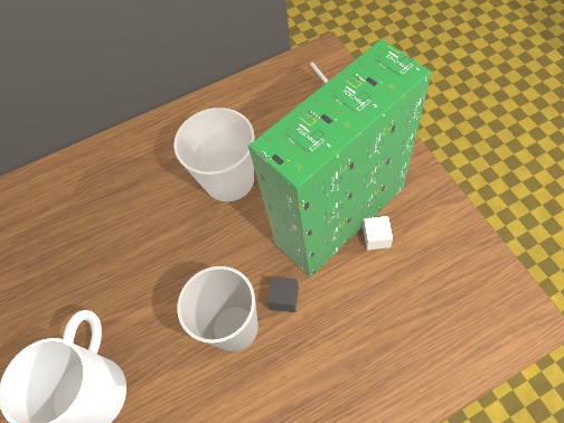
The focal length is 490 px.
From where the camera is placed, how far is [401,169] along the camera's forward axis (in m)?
0.55

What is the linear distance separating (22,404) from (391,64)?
0.46 m

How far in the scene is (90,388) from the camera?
1.498ft

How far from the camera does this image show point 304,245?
19.10 inches

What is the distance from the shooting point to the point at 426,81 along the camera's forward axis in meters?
0.43

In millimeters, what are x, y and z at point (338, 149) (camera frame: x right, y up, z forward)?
(46, 50, 395)

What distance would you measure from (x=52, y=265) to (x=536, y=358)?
0.56 meters

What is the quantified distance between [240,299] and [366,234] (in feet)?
0.52

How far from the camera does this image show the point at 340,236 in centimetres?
55.0

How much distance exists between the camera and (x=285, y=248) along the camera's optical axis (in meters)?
0.56

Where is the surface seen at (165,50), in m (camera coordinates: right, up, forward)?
(-0.204, 0.283, 0.877)

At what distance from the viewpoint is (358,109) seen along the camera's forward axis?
1.349 feet

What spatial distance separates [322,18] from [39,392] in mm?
1826

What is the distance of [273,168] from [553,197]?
1448 millimetres

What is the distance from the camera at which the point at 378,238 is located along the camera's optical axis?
1.817 feet

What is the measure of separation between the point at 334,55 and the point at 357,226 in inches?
11.34

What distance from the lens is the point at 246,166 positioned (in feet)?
1.85

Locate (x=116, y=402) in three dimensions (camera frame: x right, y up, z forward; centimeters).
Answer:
(-16.5, -19.2, 51.3)
